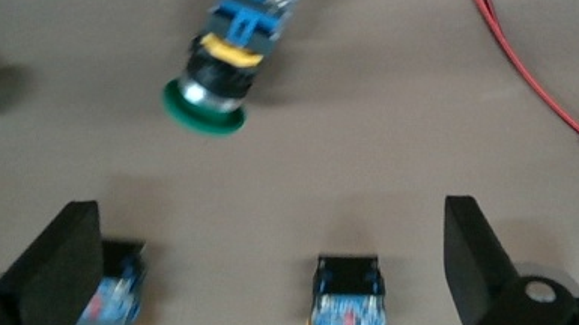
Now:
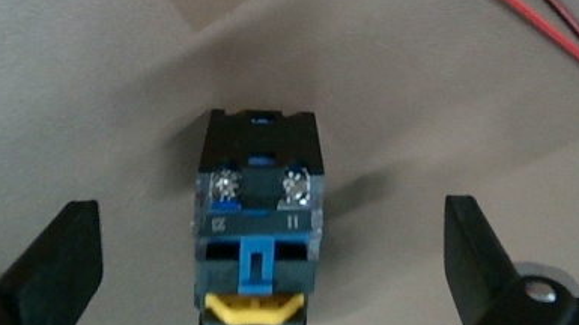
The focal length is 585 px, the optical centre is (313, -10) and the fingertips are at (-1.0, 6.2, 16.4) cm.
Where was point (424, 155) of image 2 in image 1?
[359, 23]
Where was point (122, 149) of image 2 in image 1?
out of view
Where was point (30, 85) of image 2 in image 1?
out of view
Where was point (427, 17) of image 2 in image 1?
out of view
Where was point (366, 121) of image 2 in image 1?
out of view
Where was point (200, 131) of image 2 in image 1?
out of view
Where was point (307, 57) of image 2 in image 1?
out of view
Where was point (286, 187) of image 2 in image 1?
out of view
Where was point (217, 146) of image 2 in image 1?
out of view
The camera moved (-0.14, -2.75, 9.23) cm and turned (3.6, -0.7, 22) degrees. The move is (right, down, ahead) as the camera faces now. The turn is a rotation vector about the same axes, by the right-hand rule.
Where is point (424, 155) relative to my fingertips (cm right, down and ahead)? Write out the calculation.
In image 1: (359, 23)
Lens distortion: small
With the camera's turn undone = (359, 23) rotated by (-3.6, 0.7, -22) degrees = (382, 38)
Parallax in y = 38 - 155 = -117 px
Pixels from centre = 38 - (-10) = 48 px
Depth = (focal length · move down - pixels from centre · move ahead) / parallax = (585 · (-2.75) - 48 · 9.23) / (-117) = (-1608.75 - 443.04) / (-117) = -2051.79 / (-117) = 17.5 cm
Right of the camera = (x - centre x) · depth / focal length = (424 - 313) · 17.5 / 585 = 3.3 cm
Down from the camera = (y - centre y) · depth / focal length = (155 - (-10)) · 17.5 / 585 = 4.9 cm
Offset = (right, down, depth) - fingertips = (3.3, 4.9, 17.5) - (-1.0, 6.2, 16.4) = (4.3, -1.3, 1.1) cm
Between the fingers? maybe
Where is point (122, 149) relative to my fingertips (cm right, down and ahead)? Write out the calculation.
In image 1: out of view, so can't triangulate
Depth by eye ≈ 16.5 cm
Right of the camera = (x - centre x) · depth / focal length = (122 - 313) · 16.5 / 585 = -5.4 cm
Down from the camera = (y - centre y) · depth / focal length = (149 - (-10)) · 16.5 / 585 = 4.5 cm
Offset = (right, down, depth) - fingertips = (-5.4, 4.5, 16.5) - (-1.0, 6.2, 16.4) = (-4.4, -1.7, 0.1) cm
Between the fingers? maybe
